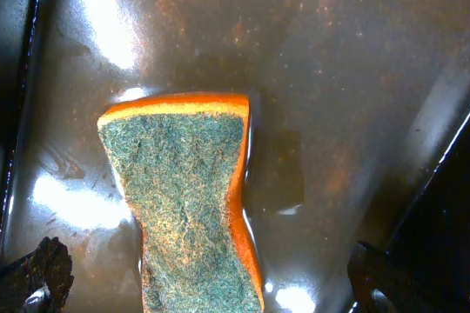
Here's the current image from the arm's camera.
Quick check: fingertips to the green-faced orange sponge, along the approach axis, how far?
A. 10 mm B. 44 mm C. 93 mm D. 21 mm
D
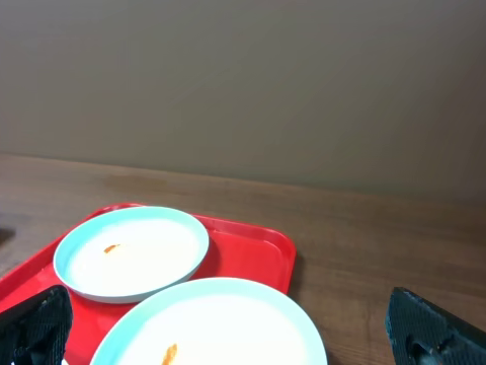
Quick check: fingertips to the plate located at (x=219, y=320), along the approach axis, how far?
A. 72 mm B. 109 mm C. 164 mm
C
